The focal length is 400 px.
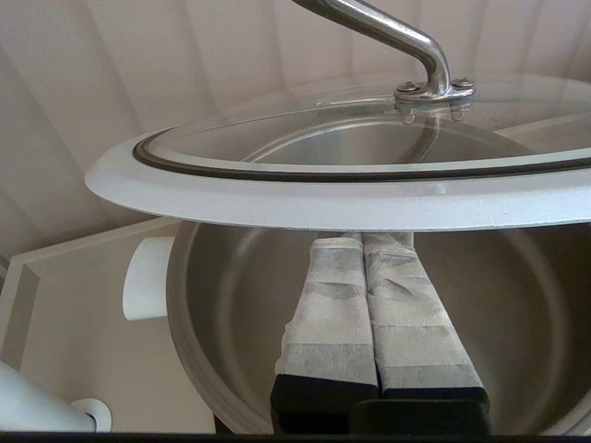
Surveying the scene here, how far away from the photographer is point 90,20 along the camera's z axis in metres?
0.380

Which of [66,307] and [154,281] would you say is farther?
[66,307]

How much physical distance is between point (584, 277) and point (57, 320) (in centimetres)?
46.8

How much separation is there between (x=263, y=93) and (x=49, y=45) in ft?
0.661

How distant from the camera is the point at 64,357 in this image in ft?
1.253

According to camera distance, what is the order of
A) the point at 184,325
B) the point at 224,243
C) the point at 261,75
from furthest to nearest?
the point at 261,75
the point at 224,243
the point at 184,325

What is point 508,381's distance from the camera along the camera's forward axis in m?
0.278

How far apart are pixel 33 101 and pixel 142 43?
0.118 meters

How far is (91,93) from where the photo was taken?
40.9cm

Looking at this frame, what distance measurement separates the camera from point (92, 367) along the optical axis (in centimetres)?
36.9

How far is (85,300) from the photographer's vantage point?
42.4cm

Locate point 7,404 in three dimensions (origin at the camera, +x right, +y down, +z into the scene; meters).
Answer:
(-0.179, 0.114, 0.259)

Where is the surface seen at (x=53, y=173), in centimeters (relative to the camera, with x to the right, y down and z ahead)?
(-25.2, -5.0, 43.5)

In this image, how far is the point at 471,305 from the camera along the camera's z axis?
0.333 meters

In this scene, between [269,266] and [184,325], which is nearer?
[184,325]

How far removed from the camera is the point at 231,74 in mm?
430

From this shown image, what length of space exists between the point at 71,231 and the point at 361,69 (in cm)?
38.3

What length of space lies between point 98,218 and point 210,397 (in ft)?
1.081

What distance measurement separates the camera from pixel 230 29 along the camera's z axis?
40.5 centimetres

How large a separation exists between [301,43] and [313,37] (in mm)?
14

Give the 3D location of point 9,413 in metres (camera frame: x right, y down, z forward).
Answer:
(-0.180, 0.122, 0.263)

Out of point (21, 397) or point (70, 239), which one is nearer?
point (21, 397)

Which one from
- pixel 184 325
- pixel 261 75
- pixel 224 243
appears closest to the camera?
pixel 184 325
